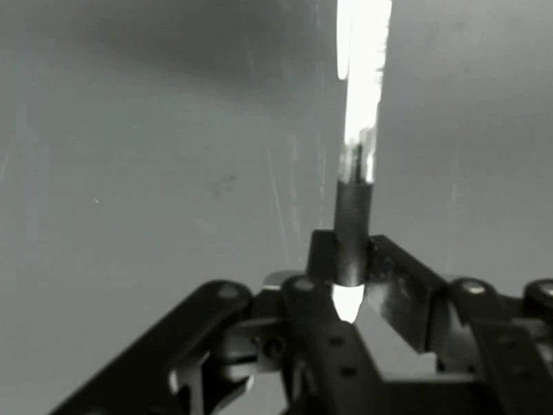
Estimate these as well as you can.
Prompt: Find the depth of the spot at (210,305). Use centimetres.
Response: Estimated at 11.6cm.

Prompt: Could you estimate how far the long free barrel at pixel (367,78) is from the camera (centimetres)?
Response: That's 14.1cm.

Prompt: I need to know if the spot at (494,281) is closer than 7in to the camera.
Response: nope

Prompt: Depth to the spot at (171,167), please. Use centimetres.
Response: Depth: 29.8cm.

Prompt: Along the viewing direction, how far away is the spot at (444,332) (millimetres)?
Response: That's 102mm.

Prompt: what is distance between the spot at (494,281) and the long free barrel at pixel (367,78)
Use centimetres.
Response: It's about 29.4cm.

